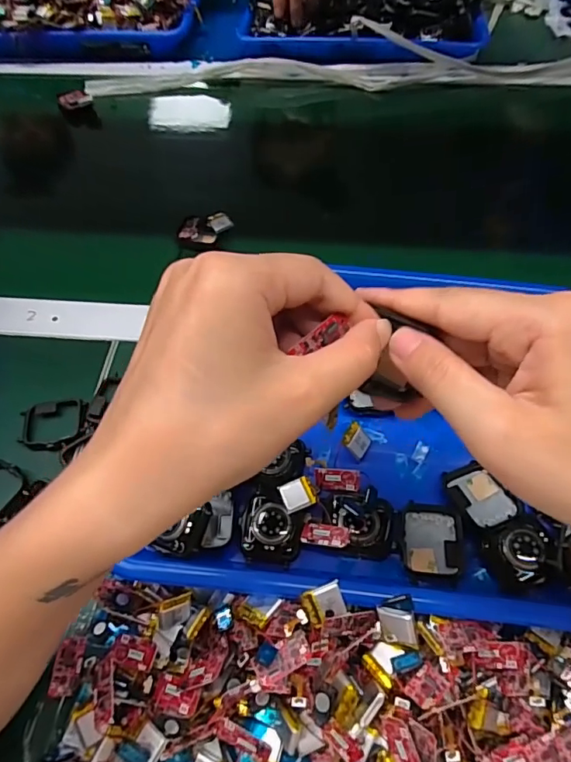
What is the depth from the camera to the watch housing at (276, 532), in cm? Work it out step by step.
Edges: (272, 491), (272, 564)
Actual span across the line of sight ≈ 4.4 cm
Apparent span = 564 - 491 = 73 px
Focal length ≈ 500 px
Distance from the camera = focal length * actual span / apparent span = 500 * 4.4 / 73 = 30.1 cm
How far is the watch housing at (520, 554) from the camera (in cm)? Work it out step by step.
Edges: (481, 553), (559, 553)
Actual span across the line of sight ≈ 4.6 cm
Apparent span = 559 - 481 = 78 px
Distance from the camera = focal length * actual span / apparent span = 500 * 4.6 / 78 = 29.5 cm
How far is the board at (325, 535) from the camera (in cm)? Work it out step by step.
Edges: (301, 532), (350, 539)
Actual span across the line of sight ≈ 2.9 cm
Apparent span = sqrt((350 - 301)^2 + (539 - 532)^2) = 49 px
Distance from the camera = focal length * actual span / apparent span = 500 * 2.9 / 49 = 29.6 cm
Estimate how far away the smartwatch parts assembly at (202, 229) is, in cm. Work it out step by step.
Edges: (176, 236), (233, 226)
Actual span across the line of sight ≈ 5.4 cm
Apparent span = sqrt((233 - 176)^2 + (236 - 226)^2) = 58 px
Distance from the camera = focal length * actual span / apparent span = 500 * 5.4 / 58 = 46.6 cm
